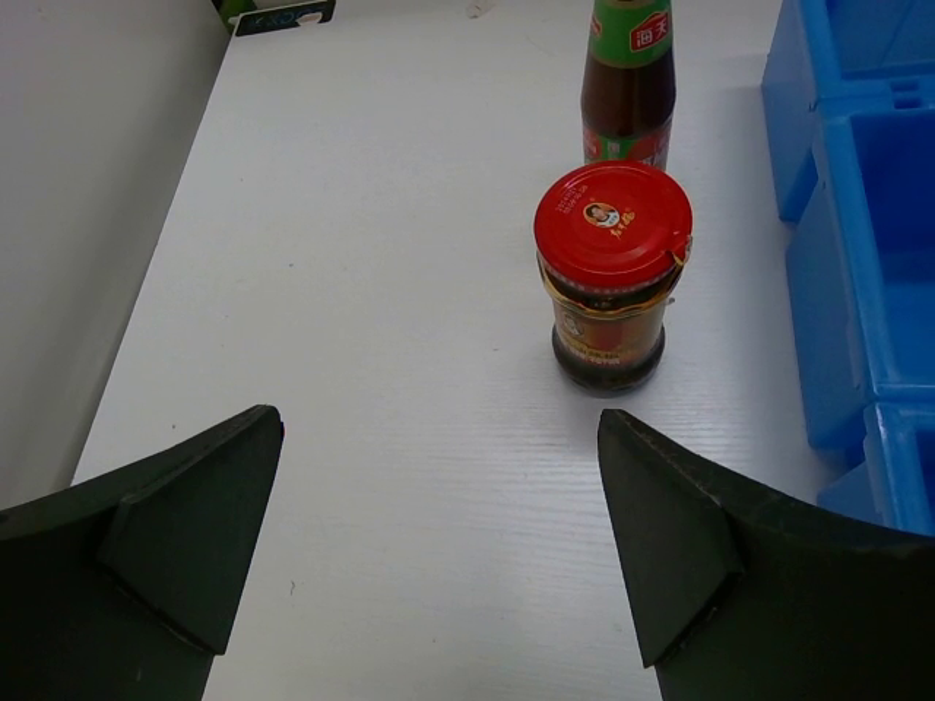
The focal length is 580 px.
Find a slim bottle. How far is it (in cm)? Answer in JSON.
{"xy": [628, 94], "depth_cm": 30.2}
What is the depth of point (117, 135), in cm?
50.2
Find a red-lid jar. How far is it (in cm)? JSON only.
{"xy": [615, 219], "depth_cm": 24.2}
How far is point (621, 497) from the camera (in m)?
0.128
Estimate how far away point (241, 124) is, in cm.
53.5
